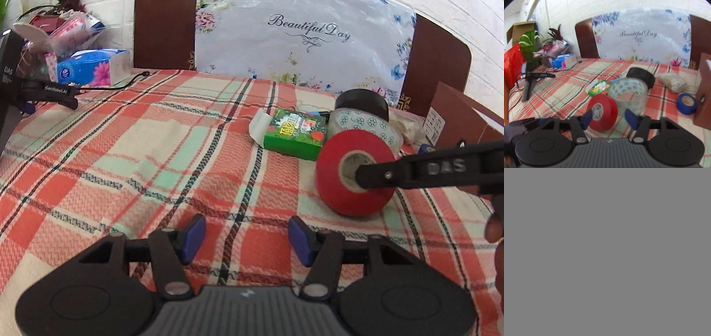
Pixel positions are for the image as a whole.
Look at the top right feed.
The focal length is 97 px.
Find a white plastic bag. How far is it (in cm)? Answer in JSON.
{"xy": [672, 81], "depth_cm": 21.3}
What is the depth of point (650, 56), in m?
0.39
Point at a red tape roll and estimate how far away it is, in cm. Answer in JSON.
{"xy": [606, 112], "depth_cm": 16.2}
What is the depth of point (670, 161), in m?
0.03
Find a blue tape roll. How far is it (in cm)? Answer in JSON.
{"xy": [686, 102], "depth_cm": 17.0}
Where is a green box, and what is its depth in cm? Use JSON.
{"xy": [600, 88], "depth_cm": 25.6}
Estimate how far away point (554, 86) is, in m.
0.36
